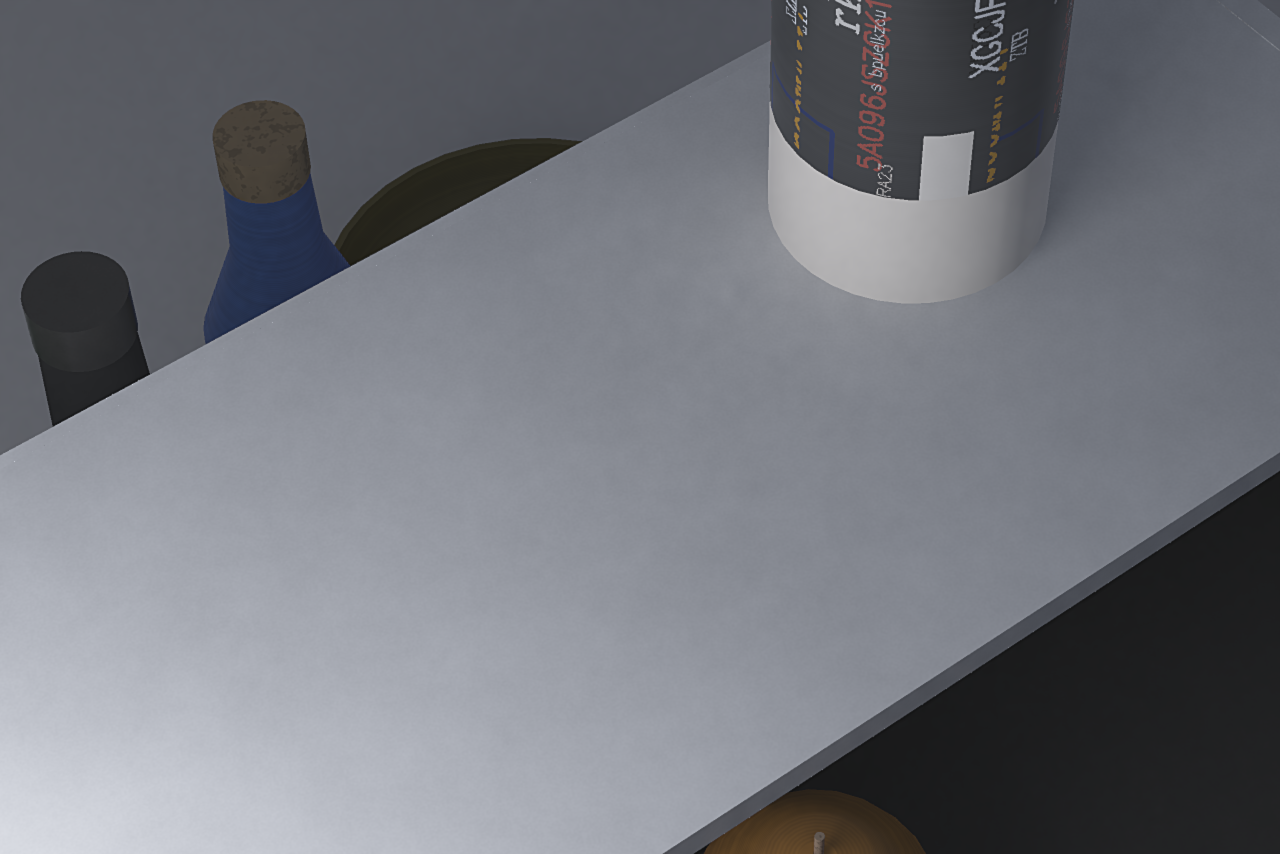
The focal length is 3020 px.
Question: Please verify whether the lens is less than 40 centimeters from point (223, 472). (yes/no)
Answer: no

Question: Please verify whether the lens is less than 40 centimeters from point (590, 179). (yes/no)
Answer: no

Question: Please verify whether the lens is less than 200 centimeters from point (373, 239). (yes/no)
Answer: yes

